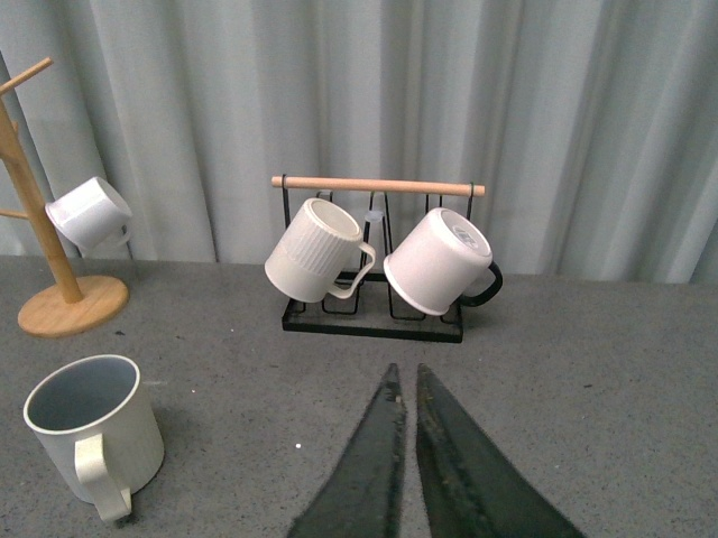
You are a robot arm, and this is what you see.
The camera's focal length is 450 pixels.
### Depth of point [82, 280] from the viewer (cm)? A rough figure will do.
Roughly 65 cm.

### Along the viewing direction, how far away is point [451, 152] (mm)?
About 615 mm from the camera.

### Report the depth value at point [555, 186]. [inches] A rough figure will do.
Maybe 24 in.

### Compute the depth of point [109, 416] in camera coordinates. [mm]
316 mm or so.

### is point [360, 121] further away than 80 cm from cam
No

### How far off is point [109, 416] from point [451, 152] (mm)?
I get 505 mm.

